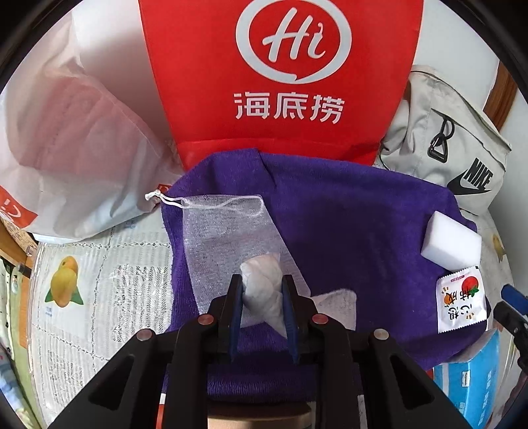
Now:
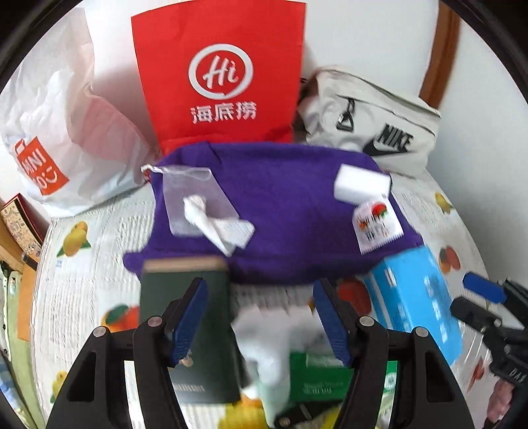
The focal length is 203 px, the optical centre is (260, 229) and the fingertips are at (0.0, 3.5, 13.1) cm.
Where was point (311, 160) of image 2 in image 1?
[393, 193]
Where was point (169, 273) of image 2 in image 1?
out of view
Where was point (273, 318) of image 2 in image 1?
out of view
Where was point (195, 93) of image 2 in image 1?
[246, 66]
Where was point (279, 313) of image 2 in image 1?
out of view
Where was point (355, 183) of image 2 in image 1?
[451, 245]
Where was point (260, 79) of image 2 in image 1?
[359, 64]
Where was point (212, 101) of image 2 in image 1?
[273, 85]
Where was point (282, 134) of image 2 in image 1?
[365, 152]
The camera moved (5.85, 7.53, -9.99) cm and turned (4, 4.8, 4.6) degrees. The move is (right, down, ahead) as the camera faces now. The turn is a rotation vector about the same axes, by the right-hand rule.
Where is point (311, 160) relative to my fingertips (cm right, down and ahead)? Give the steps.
Match in image 1: (393, 193)
Lens distortion: too large to triangulate
Depth ≈ 32.2 cm
Right of the camera ≈ 8.5 cm
Down from the camera ≈ -11.6 cm
Offset = (right, down, depth) - fingertips = (8.5, -11.6, 32.2) - (0.0, 3.5, 13.1) = (8.5, -15.1, 19.1) cm
Between the fingers? no
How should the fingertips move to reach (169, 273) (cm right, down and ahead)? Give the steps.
Match in image 1: out of view, so can't triangulate
Depth ≈ 15.2 cm
Right of the camera ≈ -7.5 cm
Down from the camera ≈ 3.6 cm
Offset = (right, down, depth) - fingertips = (-7.5, 3.6, 15.2) - (0.0, 3.5, 13.1) = (-7.5, 0.1, 2.1) cm
Between the fingers? no
